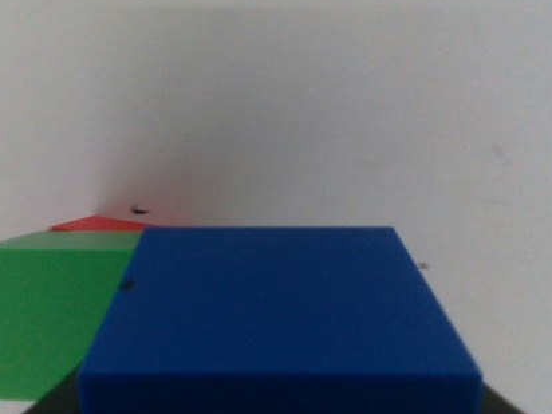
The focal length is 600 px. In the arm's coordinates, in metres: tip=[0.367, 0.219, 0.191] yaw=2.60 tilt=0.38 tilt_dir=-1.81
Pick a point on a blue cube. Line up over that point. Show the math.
Blue cube: pixel (280, 355)
Spot straight below the gripper: (262, 388)
Offset right in the image ≈ 0.006 m
Offset up in the image ≈ 0.015 m
Image right, in the arm's axes = (cos(yaw), sin(yaw)) = (cos(2.60), sin(2.60)) = (-0.857, 0.516)
Image up, in the arm's axes = (-sin(yaw), cos(yaw)) = (-0.516, -0.857)
Move = offset right × image right + offset up × image up = 0.006 × (-0.857, 0.516) + 0.015 × (-0.516, -0.857) = (-0.013, -0.010) m
Target = tip + move = (0.367, 0.219) + (-0.013, -0.010) = (0.354, 0.209) m
Length of the move = √((-0.013)² + (-0.010)²) = 0.016 m
Lined up already (within 0.02 m)? 0.016 < 0.02, so yes
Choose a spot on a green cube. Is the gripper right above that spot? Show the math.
Green cube: pixel (51, 271)
Spot straight below the gripper: (262, 388)
Offset right in the image ≈ -0.066 m
Offset up in the image ≈ 0.020 m
Image right, in the arm's axes = (cos(yaw), sin(yaw)) = (cos(2.60), sin(2.60)) = (-0.857, 0.516)
Image up, in the arm's axes = (-sin(yaw), cos(yaw)) = (-0.516, -0.857)
Move = offset right × image right + offset up × image up = -0.066 × (-0.857, 0.516) + 0.020 × (-0.516, -0.857) = (0.046, -0.051) m
Target = tip + move = (0.367, 0.219) + (0.046, -0.051) = (0.413, 0.168) m
Length of the move = √(0.046² + (-0.051)²) = 0.069 m
Lined up (within 0.02 m)? 0.069 ≥ 0.02, so no
